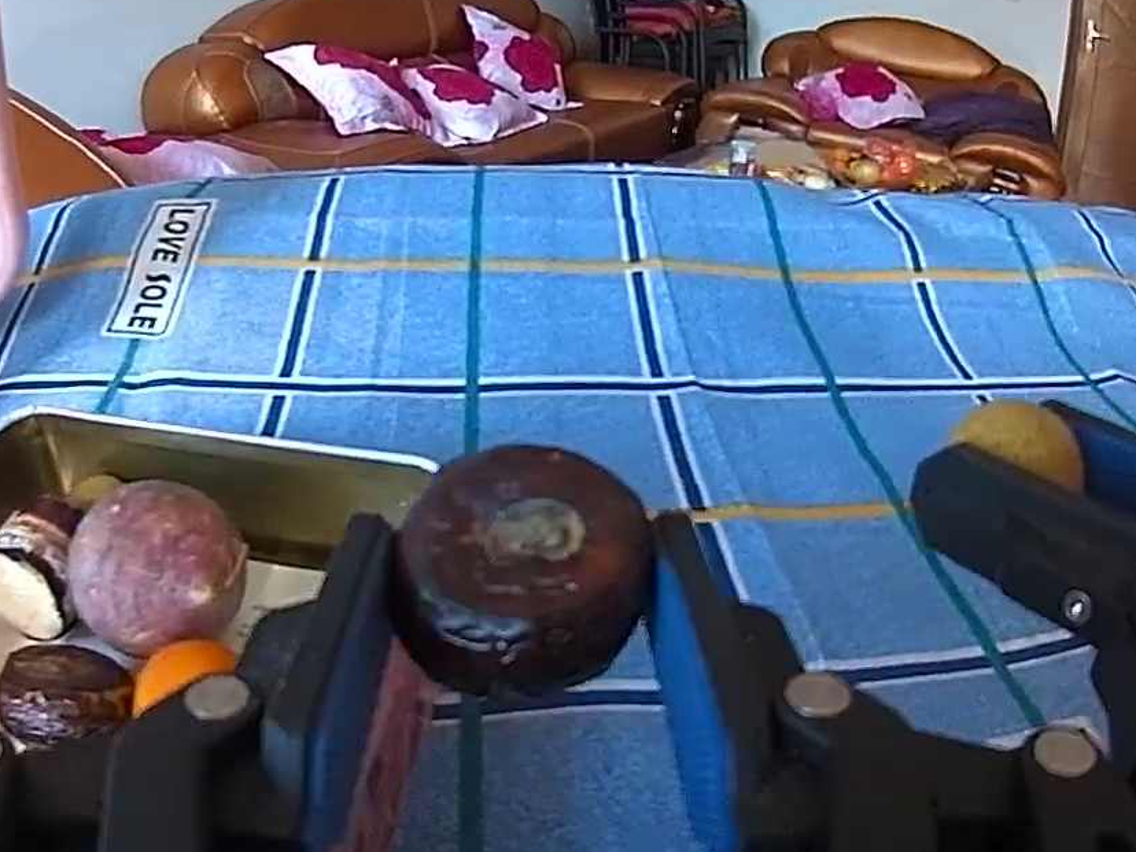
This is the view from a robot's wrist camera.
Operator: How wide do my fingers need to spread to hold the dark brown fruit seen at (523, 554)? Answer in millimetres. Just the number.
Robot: 34
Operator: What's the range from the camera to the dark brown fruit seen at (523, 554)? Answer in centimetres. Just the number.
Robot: 10.6
